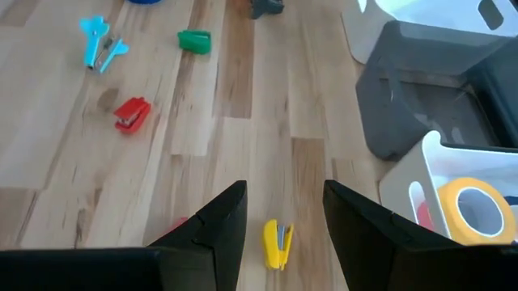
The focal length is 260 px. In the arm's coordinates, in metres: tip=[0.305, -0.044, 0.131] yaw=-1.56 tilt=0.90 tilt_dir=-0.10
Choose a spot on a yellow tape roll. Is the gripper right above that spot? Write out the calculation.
Yellow tape roll: pixel (481, 223)
Where the gripper would land: (253, 248)
Error right in the image: about 0.191 m
Error up in the image: about 0.016 m
Image right, in the arm's axes = (cos(yaw), sin(yaw)) = (cos(-1.56), sin(-1.56)) = (0.011, -1.000)
Image up, in the arm's axes = (-sin(yaw), cos(yaw)) = (1.000, 0.011)
Move = error right * image right + error up * image up = 0.191 * (0.011, -1.000) + 0.016 * (1.000, 0.011) = (0.018, -0.191) m
Target = tip + move = (0.305, -0.044) + (0.018, -0.191) = (0.323, -0.235) m
Distance to move = sqrt(0.018^2 + (-0.191)^2) = 0.192 m
Lined up (within 0.02 m)? 0.192 >= 0.02, so no
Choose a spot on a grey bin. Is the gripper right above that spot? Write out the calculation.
Grey bin: pixel (434, 85)
Where the gripper would land: (253, 248)
Error right in the image: about 0.244 m
Error up in the image: about 0.214 m
Image right, in the arm's axes = (cos(yaw), sin(yaw)) = (cos(-1.56), sin(-1.56)) = (0.011, -1.000)
Image up, in the arm's axes = (-sin(yaw), cos(yaw)) = (1.000, 0.011)
Move = error right * image right + error up * image up = 0.244 * (0.011, -1.000) + 0.214 * (1.000, 0.011) = (0.217, -0.242) m
Target = tip + move = (0.305, -0.044) + (0.217, -0.242) = (0.522, -0.286) m
Distance to move = sqrt(0.217^2 + (-0.242)^2) = 0.325 m
Lined up (within 0.02 m)? 0.325 >= 0.02, so no
